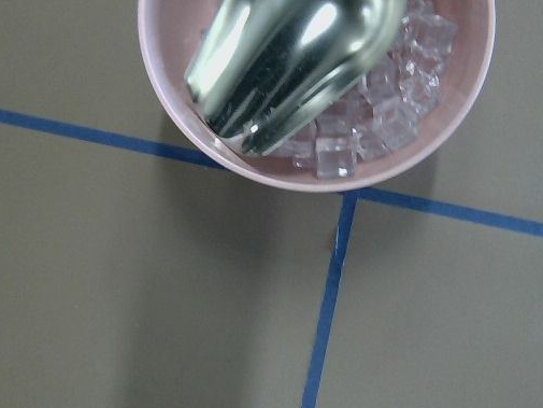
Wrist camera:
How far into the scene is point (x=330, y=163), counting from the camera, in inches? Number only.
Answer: 12.5
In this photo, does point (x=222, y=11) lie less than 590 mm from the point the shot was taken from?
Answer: yes
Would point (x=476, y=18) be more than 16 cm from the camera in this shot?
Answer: yes
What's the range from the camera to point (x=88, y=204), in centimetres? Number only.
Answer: 37.4
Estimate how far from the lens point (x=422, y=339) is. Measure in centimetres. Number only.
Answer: 35.3
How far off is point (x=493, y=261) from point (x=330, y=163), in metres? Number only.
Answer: 0.145
